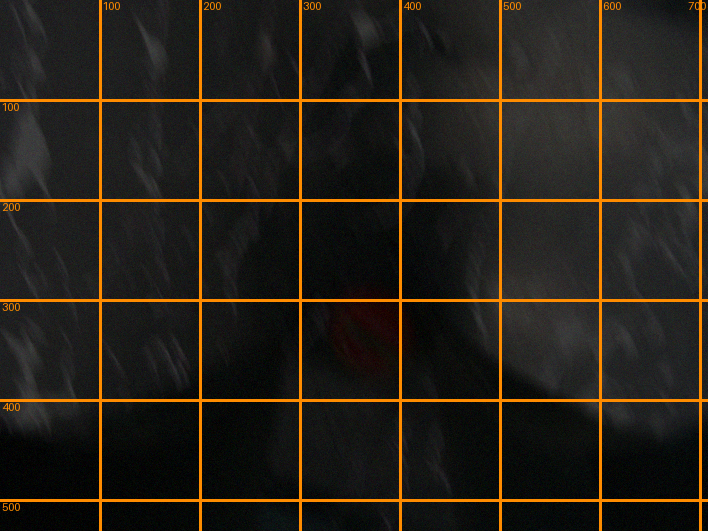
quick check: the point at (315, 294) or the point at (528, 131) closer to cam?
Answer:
point at (528, 131)
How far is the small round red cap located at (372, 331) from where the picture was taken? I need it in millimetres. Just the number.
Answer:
144
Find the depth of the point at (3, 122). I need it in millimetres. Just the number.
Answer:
141
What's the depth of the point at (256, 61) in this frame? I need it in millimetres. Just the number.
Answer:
129
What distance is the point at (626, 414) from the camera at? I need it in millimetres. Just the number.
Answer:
154
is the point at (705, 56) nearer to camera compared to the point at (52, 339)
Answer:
Yes.
